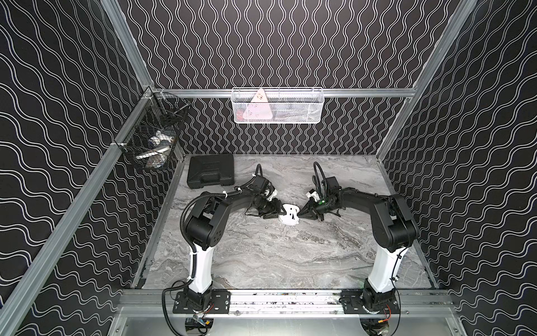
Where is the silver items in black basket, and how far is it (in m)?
(159, 145), 0.872 m
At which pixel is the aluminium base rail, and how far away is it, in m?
(288, 296), 0.778 m
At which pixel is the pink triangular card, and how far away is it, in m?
(259, 108), 0.881 m
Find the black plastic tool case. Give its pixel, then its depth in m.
(209, 169), 1.094 m
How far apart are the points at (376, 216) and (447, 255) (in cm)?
49.5
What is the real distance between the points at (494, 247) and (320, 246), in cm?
53.1
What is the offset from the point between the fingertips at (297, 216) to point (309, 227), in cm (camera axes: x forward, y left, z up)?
1.4, -5.5, -5.1
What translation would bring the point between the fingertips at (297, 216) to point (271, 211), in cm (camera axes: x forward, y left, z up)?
-6.5, 11.6, 3.3
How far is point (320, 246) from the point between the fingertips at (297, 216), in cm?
15.7
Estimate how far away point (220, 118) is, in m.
1.08
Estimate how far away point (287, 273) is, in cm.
82.9
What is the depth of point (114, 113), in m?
0.74
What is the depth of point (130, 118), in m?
0.81
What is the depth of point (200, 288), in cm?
63.1
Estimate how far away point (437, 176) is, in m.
0.83
